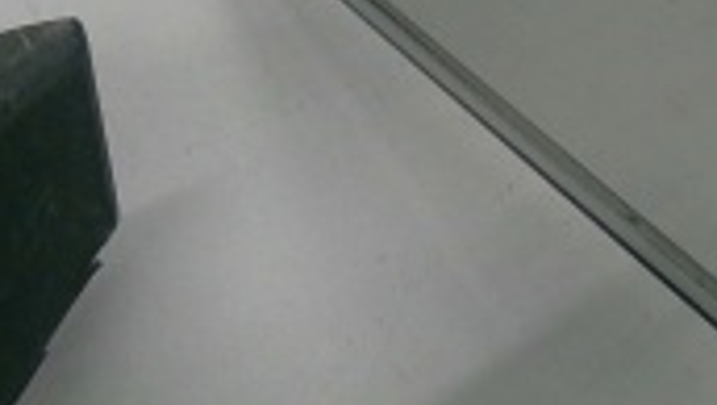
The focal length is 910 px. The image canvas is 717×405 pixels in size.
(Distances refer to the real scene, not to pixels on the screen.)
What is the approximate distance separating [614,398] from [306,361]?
0.039 meters

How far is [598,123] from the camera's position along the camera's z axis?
0.426ft

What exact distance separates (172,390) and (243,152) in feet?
0.099

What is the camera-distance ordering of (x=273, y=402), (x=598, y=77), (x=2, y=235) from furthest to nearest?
(x=598, y=77), (x=273, y=402), (x=2, y=235)

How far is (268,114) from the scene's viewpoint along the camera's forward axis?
0.393 feet

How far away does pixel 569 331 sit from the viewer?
117mm

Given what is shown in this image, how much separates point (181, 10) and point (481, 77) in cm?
4.2

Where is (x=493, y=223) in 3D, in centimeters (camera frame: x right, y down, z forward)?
(1.8, 0.3, 12.1)

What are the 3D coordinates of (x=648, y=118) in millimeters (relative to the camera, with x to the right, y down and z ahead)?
(44, -12, 132)

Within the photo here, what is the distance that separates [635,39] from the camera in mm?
138

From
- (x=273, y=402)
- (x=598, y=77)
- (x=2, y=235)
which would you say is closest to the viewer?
(x=2, y=235)

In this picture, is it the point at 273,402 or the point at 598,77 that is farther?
the point at 598,77

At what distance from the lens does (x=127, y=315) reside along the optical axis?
106 millimetres

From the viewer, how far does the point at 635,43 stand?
0.138 meters

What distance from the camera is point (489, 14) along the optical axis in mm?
135

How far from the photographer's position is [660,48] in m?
0.138

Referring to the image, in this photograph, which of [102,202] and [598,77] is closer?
[102,202]

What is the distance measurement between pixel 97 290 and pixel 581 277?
60 mm

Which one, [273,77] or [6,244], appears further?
[273,77]

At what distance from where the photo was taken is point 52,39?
0.230 ft

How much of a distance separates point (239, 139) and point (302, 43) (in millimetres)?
18

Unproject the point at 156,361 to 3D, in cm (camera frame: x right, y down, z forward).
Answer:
(-2.2, 1.7, 10.5)

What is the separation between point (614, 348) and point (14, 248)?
0.079m
